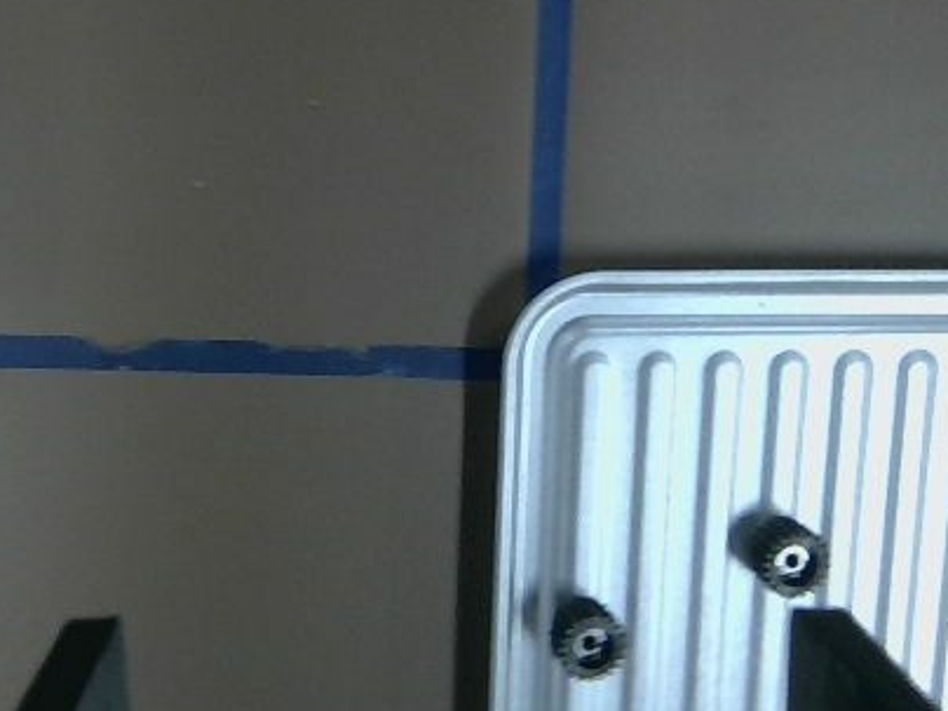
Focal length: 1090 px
Calculate the gripper-frame translation, excluding approach, that aligns the gripper with the small black toothed bearing gear at pixel [590, 644]. I need it in inches. Answer: right 2.1, then down 3.2
Tool tip moves 11 inches along its heading. Still short of the small black toothed bearing gear at pixel [590, 644] afterwards? Write 1 for yes and 0 for no. Answer: 0
